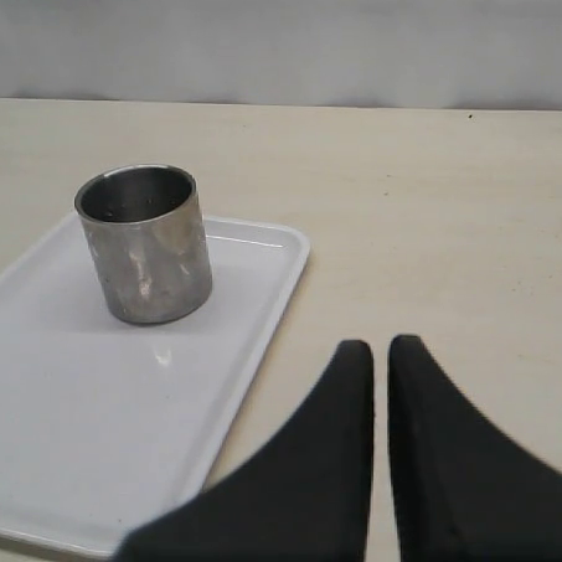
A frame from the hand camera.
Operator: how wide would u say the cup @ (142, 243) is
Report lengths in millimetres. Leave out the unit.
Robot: 69
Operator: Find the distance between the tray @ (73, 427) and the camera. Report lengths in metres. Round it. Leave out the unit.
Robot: 0.33
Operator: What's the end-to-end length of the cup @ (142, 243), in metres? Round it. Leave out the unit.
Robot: 0.11
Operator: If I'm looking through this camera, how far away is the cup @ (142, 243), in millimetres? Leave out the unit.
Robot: 361
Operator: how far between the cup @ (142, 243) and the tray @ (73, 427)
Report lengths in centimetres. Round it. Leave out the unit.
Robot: 11
